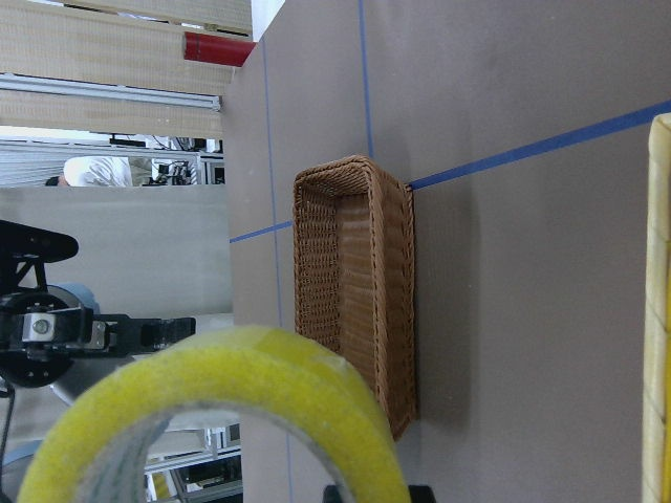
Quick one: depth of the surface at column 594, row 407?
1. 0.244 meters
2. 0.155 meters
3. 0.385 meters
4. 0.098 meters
3. 0.385 meters
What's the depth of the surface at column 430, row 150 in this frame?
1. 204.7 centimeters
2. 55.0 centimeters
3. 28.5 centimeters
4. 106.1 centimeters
2. 55.0 centimeters
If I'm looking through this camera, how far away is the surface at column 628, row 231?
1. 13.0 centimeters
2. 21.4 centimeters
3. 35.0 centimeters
3. 35.0 centimeters
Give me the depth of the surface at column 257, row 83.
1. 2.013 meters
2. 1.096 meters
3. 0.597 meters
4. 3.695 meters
2. 1.096 meters
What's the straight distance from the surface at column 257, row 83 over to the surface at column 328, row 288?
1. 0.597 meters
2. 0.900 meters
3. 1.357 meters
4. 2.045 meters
1. 0.597 meters
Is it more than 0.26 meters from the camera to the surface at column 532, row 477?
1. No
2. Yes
2. Yes
